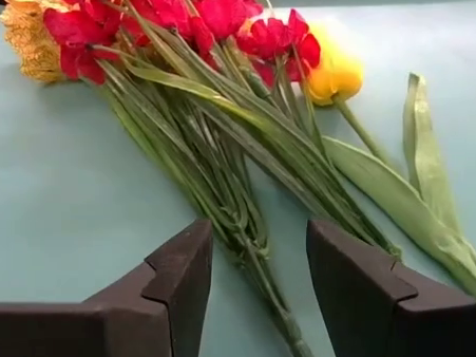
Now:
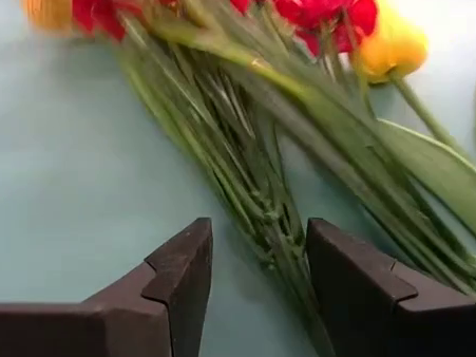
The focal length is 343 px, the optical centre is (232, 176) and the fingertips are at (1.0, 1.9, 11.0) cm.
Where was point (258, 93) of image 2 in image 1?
[222, 122]
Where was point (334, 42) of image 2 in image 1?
[286, 73]
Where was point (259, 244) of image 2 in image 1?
[231, 248]
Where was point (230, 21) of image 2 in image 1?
[197, 63]
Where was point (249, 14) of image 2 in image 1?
[213, 53]
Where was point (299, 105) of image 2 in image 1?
[255, 131]
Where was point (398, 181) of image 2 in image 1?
[335, 189]
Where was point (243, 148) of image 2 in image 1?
[212, 167]
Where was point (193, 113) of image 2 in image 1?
[171, 143]
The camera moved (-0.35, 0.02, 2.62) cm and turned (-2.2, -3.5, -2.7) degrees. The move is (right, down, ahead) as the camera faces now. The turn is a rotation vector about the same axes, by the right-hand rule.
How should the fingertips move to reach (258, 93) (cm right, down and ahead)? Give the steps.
In image 1: (222, 122)
Lens distortion: small
With the camera's turn undone = (222, 122) rotated by (2.2, 3.5, 2.7) degrees = (246, 108)
Parallax in y = 108 - 93 = 15 px
Pixels from centre = 108 - 176 = -68 px
Depth = (focal length * move down - pixels from centre * move ahead) / parallax = (343 * 0.02 - (-68) * 2.62) / 15 = (6.86 - (-178.16)) / 15 = 185.02 / 15 = 12.3 cm
Right of the camera = (x - centre x) * depth / focal length = (258 - 232) * 12.3 / 343 = 0.9 cm
Down from the camera = (y - centre y) * depth / focal length = (93 - 176) * 12.3 / 343 = -3.0 cm
From the fingertips = (right, down, depth) - fingertips = (0.9, -3.0, 12.3) - (1.0, 1.9, 11.0) = (-0.1, -4.9, 1.3) cm
Is that point where the fingertips would close? no
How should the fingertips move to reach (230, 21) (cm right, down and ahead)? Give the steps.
In image 1: (197, 63)
Lens distortion: small
With the camera's turn undone = (197, 63) rotated by (2.2, 3.5, 2.7) degrees = (223, 48)
Parallax in y = 48 - 21 = 27 px
Pixels from centre = 48 - 176 = -128 px
Depth = (focal length * move down - pixels from centre * move ahead) / parallax = (343 * 0.02 - (-128) * 2.62) / 27 = (6.86 - (-335.36)) / 27 = 342.22 / 27 = 12.7 cm
Right of the camera = (x - centre x) * depth / focal length = (230 - 232) * 12.7 / 343 = -0.1 cm
Down from the camera = (y - centre y) * depth / focal length = (21 - 176) * 12.7 / 343 = -5.7 cm
From the fingertips = (right, down, depth) - fingertips = (-0.1, -5.7, 12.7) - (1.0, 1.9, 11.0) = (-1.1, -7.6, 1.7) cm
Is that point where the fingertips would close? no
